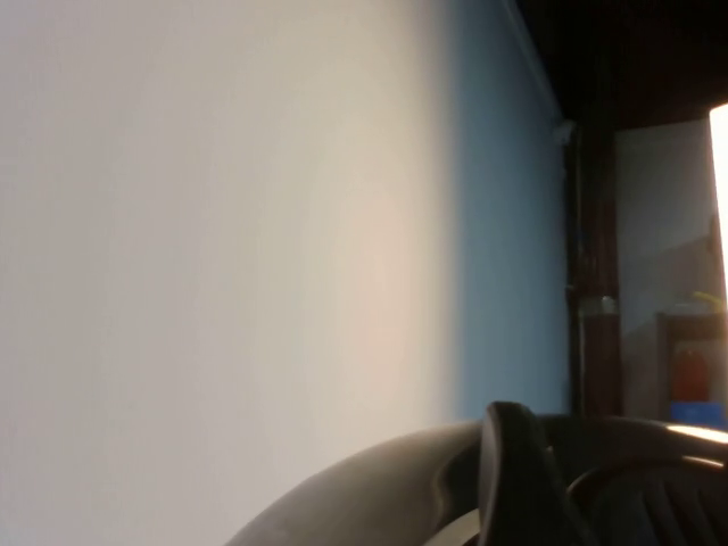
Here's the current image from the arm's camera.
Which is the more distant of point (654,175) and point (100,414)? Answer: Point (654,175)
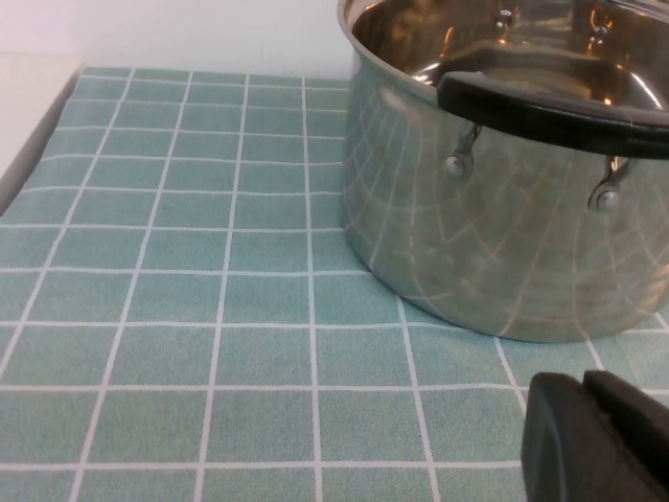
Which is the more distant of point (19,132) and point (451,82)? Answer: Point (19,132)
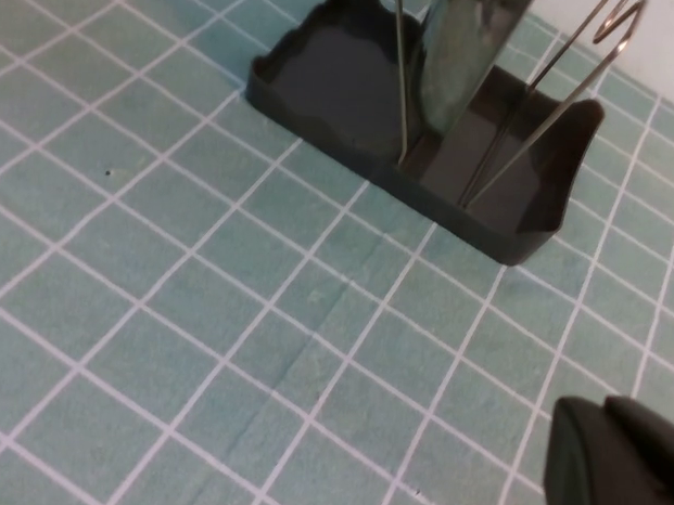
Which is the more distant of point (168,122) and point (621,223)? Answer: Point (621,223)
